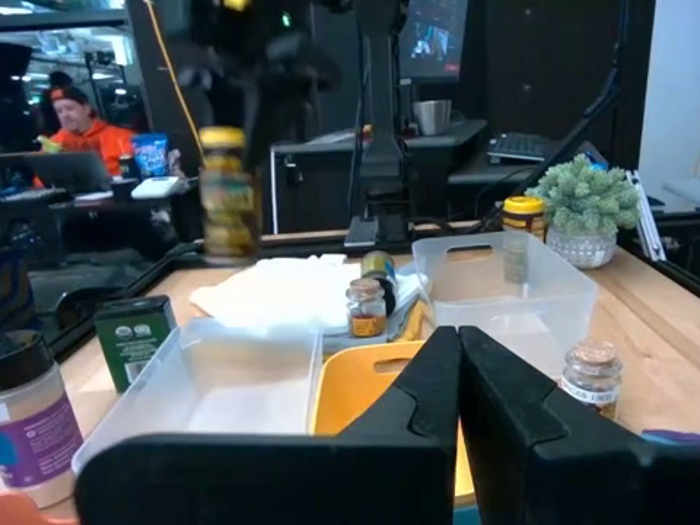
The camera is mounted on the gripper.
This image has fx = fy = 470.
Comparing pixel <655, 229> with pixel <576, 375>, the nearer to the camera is pixel <576, 375>.
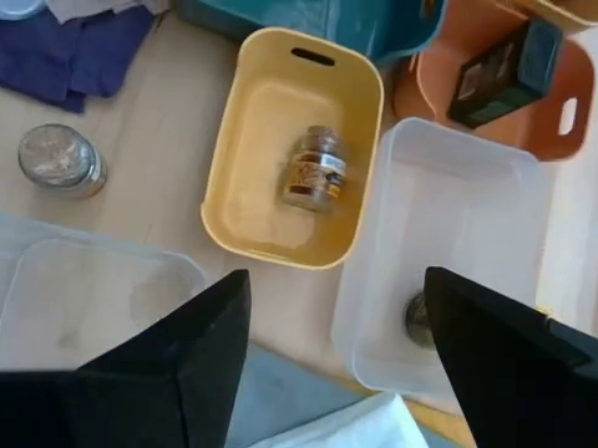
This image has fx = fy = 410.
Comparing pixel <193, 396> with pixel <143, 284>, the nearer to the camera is pixel <193, 396>.
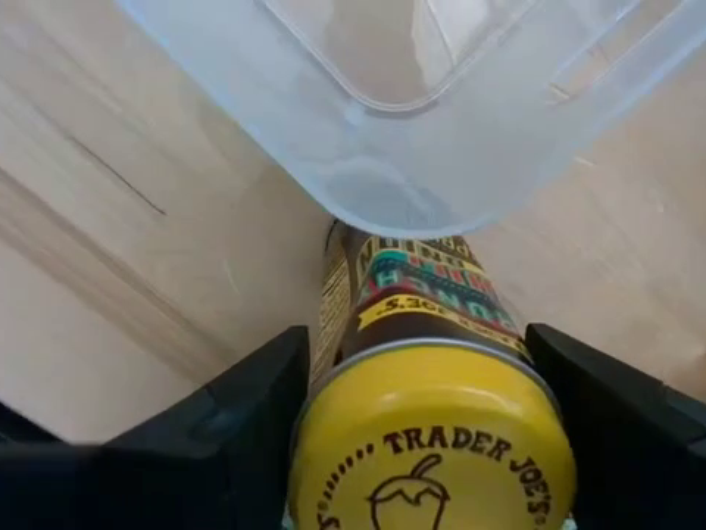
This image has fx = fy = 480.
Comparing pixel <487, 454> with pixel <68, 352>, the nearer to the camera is pixel <487, 454>.
